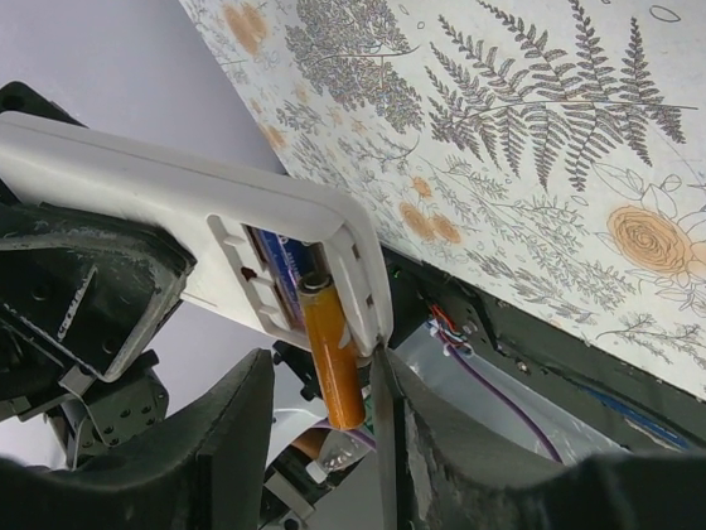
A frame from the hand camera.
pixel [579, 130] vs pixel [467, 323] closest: pixel [579, 130]
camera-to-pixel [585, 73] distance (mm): 217
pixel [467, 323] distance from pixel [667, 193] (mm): 277
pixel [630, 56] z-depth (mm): 197
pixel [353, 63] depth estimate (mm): 354
